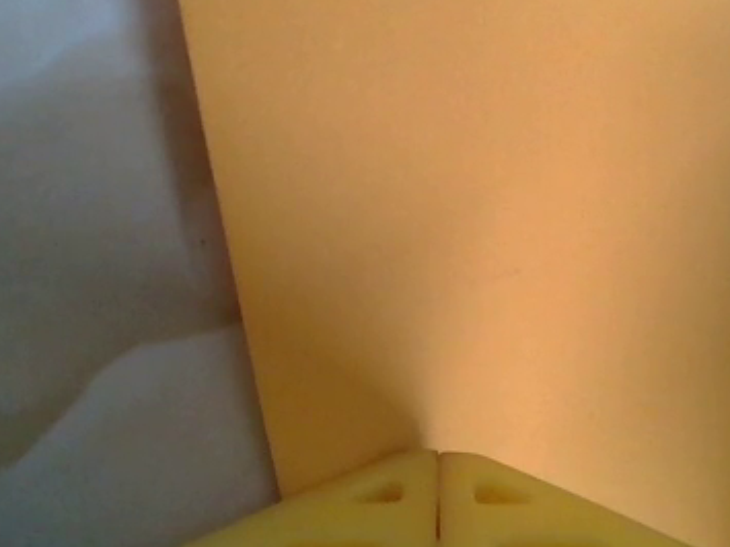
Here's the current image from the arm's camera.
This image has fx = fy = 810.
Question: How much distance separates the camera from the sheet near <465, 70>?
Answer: 8.6 cm

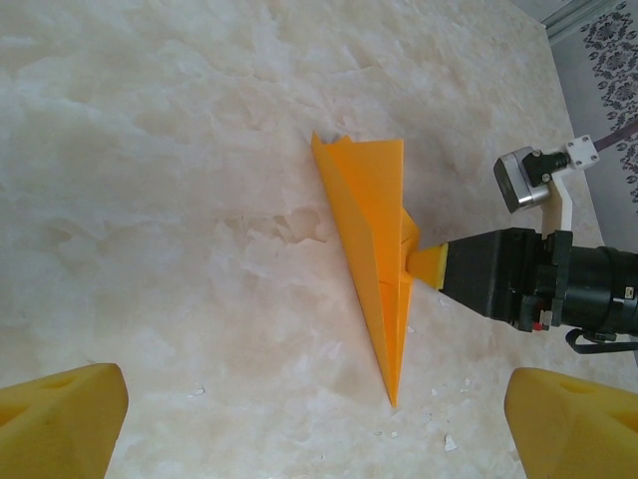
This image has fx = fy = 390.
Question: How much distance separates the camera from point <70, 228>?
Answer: 19.9 cm

